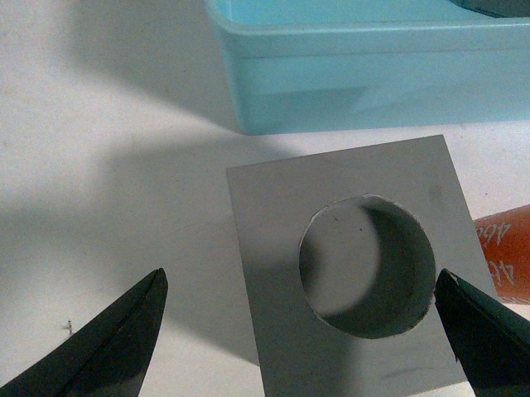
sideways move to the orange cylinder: right 0.097 m
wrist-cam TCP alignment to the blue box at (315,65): right 0.012 m, up 0.051 m
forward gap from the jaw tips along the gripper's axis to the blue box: 0.068 m
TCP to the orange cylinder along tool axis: 0.042 m
